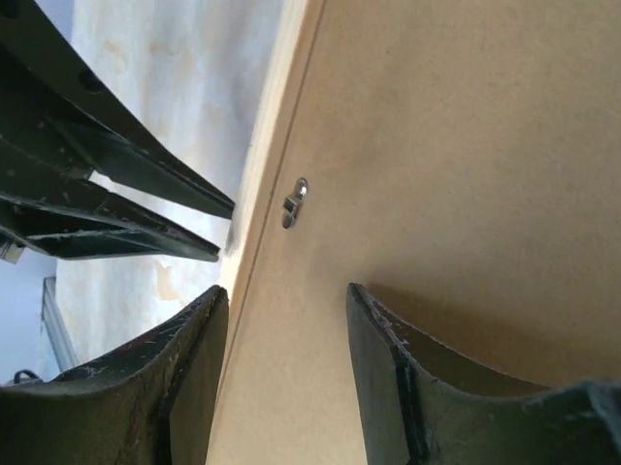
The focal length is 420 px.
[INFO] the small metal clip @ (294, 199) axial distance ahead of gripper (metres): 0.05
